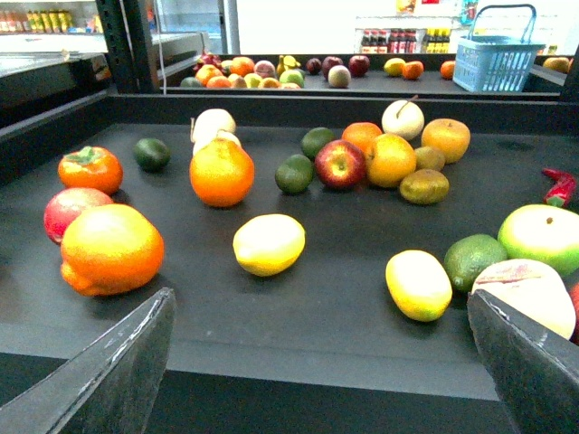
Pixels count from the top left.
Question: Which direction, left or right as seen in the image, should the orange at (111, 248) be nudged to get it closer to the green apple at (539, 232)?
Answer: right

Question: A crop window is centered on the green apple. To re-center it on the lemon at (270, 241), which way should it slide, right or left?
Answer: left

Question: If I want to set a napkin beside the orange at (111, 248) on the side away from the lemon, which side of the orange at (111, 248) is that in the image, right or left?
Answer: left

